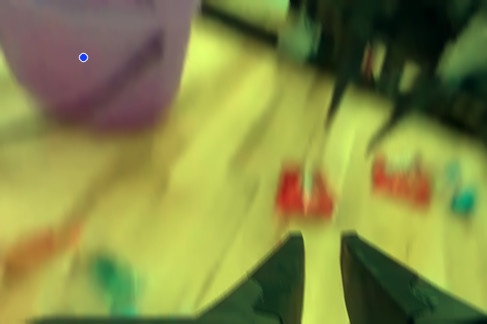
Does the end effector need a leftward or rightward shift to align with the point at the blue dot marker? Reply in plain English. From what I can see, left.
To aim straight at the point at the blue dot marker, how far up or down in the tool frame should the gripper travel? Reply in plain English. Just 6.4 cm up.
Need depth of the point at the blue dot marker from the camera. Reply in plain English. Somewhere near 25.8 cm.
